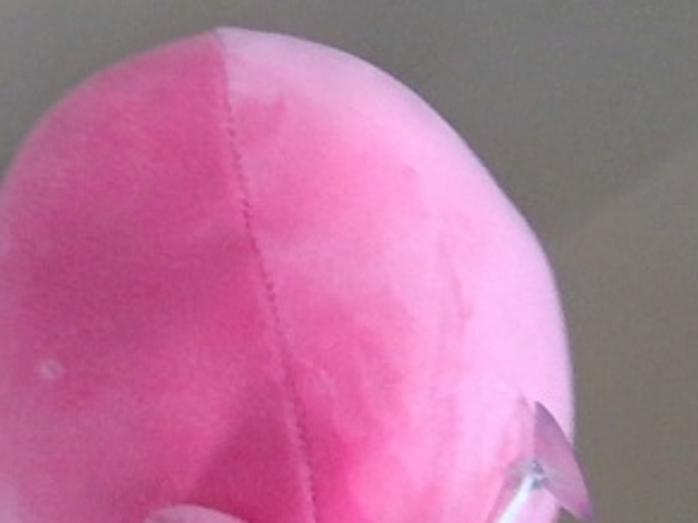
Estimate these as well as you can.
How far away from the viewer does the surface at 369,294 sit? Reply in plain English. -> Somewhere near 16.4 cm.
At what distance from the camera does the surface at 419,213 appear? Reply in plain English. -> About 17.3 cm.
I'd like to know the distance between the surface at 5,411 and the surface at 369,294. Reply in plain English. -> Close to 6.7 cm.
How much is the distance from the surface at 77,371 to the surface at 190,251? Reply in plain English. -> The distance is about 2.8 cm.
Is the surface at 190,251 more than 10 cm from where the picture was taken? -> yes
